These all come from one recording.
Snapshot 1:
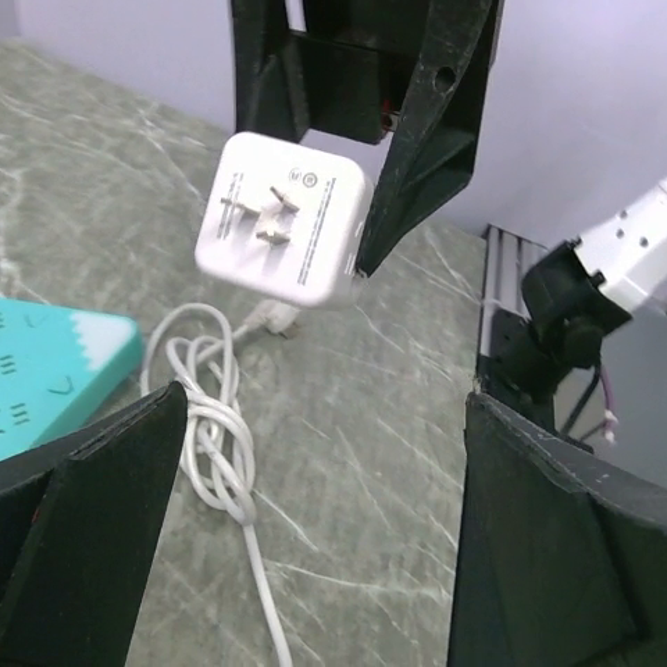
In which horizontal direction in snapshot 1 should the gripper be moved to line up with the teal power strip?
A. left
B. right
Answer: A
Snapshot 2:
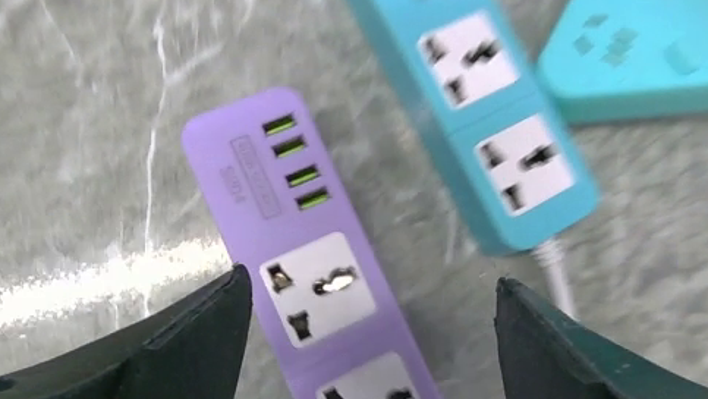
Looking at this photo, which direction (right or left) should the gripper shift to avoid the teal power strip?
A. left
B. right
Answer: A
